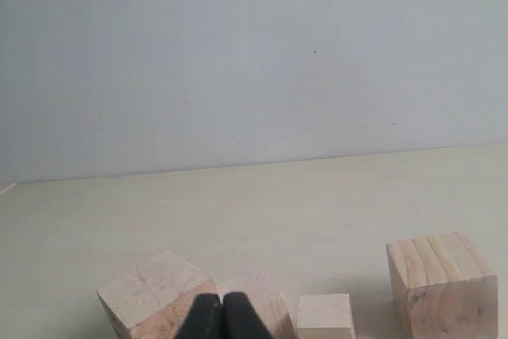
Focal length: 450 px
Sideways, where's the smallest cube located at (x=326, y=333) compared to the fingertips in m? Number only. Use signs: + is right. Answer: 0.087
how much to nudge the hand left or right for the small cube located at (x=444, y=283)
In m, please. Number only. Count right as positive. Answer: 0.162
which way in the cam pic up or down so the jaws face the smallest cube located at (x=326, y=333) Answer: down
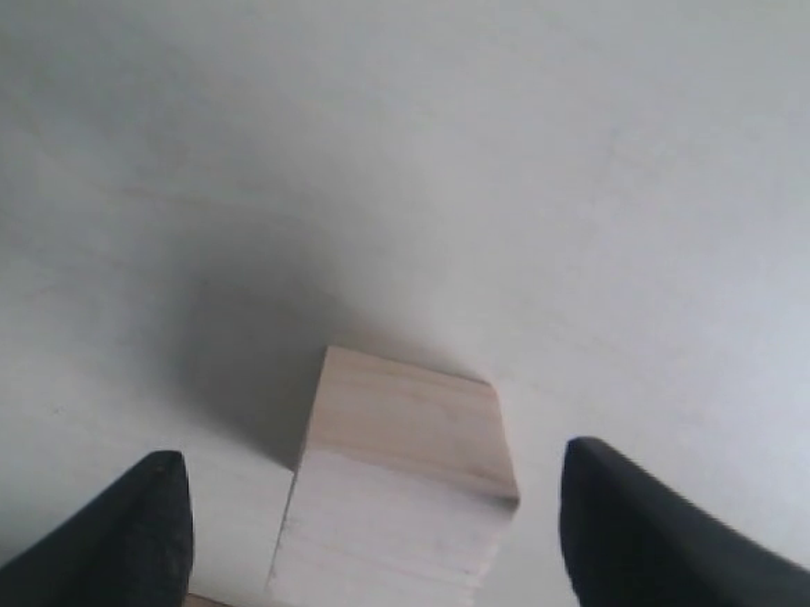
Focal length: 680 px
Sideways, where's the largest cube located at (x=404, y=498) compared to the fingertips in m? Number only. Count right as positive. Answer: 0.006
